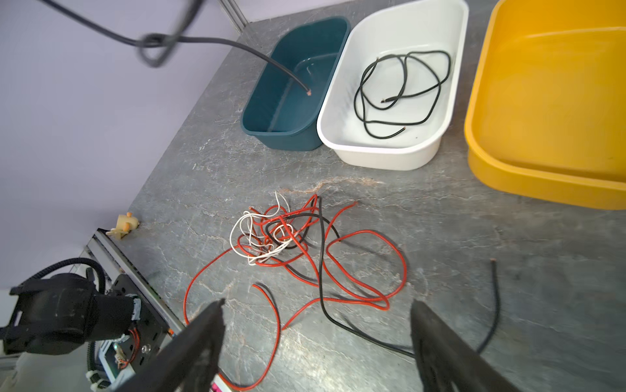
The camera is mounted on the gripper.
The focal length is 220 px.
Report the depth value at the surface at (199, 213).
43.9 centimeters.
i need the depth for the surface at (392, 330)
23.3 centimeters.
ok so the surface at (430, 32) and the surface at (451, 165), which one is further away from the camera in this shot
The surface at (430, 32).
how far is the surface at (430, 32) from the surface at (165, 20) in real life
67.6 centimeters.
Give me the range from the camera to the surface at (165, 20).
59.8 centimeters.
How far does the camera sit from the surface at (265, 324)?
29.2 centimeters.
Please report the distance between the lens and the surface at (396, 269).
25.4 centimeters.
